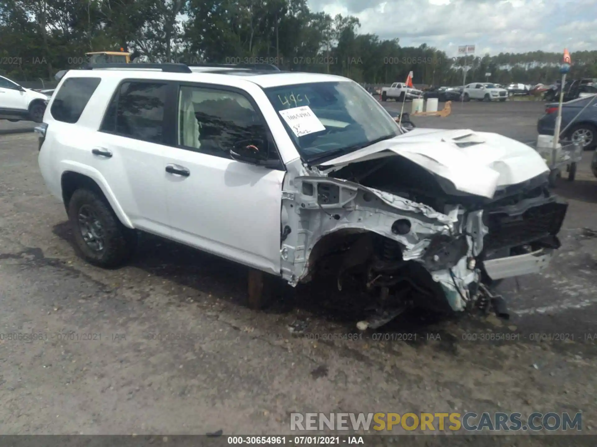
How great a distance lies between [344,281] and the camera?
13.3 ft

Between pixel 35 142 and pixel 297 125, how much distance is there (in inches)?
526

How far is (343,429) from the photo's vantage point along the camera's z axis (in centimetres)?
289

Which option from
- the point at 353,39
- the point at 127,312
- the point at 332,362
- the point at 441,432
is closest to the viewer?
the point at 441,432

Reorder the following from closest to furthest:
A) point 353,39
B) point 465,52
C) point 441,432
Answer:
point 441,432 < point 465,52 < point 353,39

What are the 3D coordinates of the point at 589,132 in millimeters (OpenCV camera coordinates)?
(6661, -2092, 11359)

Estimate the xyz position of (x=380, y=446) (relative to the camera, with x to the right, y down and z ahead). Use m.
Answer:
(0.46, 1.24, 2.76)

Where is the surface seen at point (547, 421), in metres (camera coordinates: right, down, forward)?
(1.46, 1.16, 2.90)

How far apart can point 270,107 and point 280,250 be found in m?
1.07

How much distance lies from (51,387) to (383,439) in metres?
2.17

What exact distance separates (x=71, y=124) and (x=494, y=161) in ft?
13.2

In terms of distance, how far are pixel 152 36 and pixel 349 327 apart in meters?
37.1

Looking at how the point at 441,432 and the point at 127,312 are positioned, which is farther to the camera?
the point at 127,312

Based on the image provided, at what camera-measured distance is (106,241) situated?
16.1ft

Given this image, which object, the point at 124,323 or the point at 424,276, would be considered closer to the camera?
the point at 424,276

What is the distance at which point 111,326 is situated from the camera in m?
4.04

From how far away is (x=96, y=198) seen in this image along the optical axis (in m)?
4.89

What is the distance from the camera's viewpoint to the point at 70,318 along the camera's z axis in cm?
416

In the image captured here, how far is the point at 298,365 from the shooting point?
3477 millimetres

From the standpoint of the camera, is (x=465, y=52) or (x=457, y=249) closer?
(x=457, y=249)

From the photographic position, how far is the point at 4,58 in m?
36.0

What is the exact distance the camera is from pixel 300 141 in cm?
367

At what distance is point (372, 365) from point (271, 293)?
131 cm
